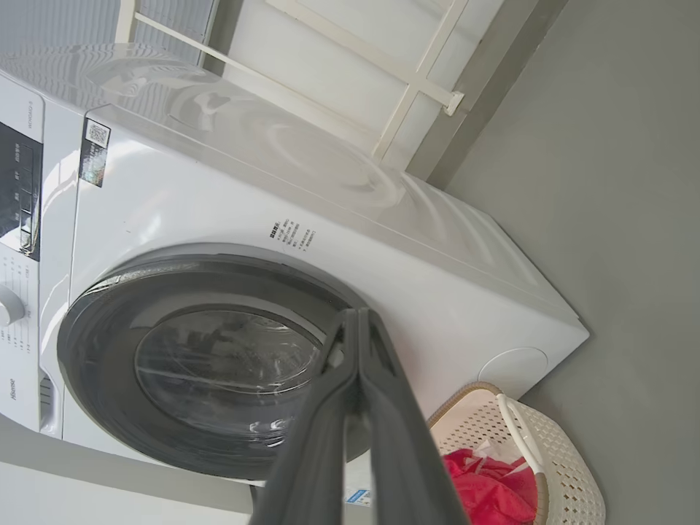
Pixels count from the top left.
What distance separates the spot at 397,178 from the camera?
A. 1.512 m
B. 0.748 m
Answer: B. 0.748 m
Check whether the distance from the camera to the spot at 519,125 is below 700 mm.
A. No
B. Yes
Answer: A. No
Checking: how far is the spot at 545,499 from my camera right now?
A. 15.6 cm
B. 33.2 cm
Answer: B. 33.2 cm
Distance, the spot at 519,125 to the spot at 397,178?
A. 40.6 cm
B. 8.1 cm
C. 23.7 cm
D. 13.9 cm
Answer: A. 40.6 cm
